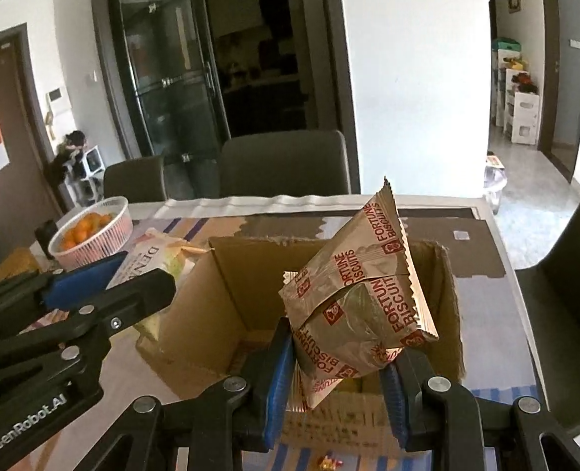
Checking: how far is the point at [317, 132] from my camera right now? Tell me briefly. 29.6 inches from the camera.
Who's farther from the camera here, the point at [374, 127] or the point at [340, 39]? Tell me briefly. The point at [374, 127] is deeper.
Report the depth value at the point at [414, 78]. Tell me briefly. Somewhere near 42.3 inches.
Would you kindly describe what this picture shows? A black gripper holds a shiny patterned packet over an open cardboard box on a dining table, with chairs, a basket of orange fruit and a doorway in the background.
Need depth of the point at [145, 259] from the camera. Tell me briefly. I'd estimate 5.8 inches.
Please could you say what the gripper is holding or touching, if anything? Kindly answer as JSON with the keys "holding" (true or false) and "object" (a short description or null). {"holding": true, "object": "shiny brownish-pink packet with red markings"}
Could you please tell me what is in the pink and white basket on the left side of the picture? The basket holds some round orange fruit.
